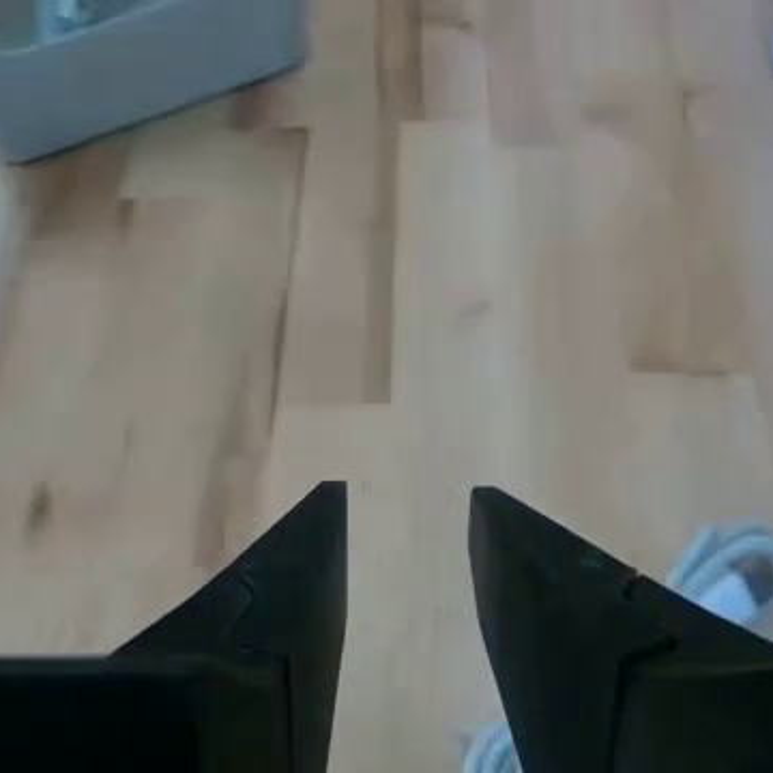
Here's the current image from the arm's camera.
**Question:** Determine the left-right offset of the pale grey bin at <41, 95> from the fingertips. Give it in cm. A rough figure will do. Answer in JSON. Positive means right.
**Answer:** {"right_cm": -15}

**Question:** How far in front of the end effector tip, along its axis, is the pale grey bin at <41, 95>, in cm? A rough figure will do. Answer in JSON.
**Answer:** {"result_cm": 25}

